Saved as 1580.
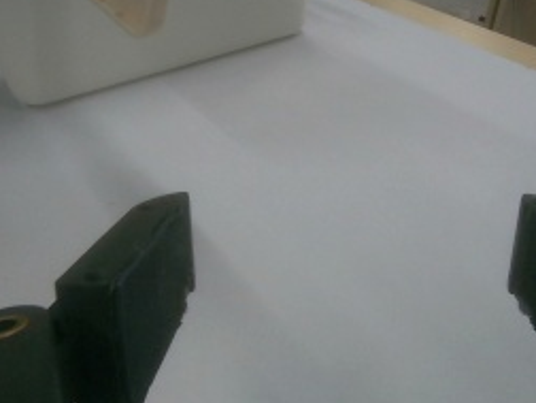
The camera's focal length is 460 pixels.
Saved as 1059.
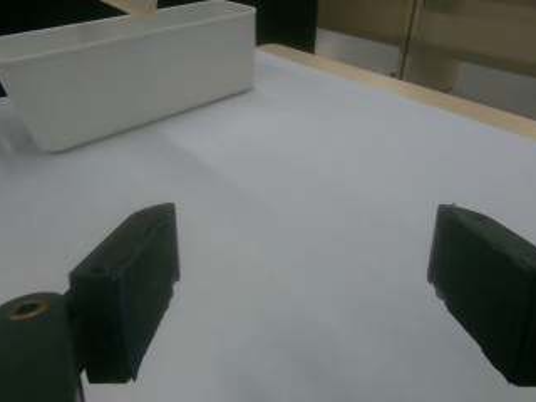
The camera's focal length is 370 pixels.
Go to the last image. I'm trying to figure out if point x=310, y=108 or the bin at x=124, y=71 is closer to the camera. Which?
The bin at x=124, y=71
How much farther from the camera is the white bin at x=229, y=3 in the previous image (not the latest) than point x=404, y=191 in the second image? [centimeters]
9.3 centimetres
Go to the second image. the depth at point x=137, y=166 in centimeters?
33.7 centimetres
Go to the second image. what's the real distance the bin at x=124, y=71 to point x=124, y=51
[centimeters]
1.9 centimetres
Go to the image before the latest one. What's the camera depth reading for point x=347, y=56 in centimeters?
40.9 centimetres
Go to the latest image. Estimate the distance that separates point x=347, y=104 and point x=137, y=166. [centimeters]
24.6 centimetres
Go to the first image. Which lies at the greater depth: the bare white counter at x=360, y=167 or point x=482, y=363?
The bare white counter at x=360, y=167
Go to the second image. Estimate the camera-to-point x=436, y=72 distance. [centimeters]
187.9 centimetres
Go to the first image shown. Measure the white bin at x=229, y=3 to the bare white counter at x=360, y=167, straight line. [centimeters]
19.4 centimetres
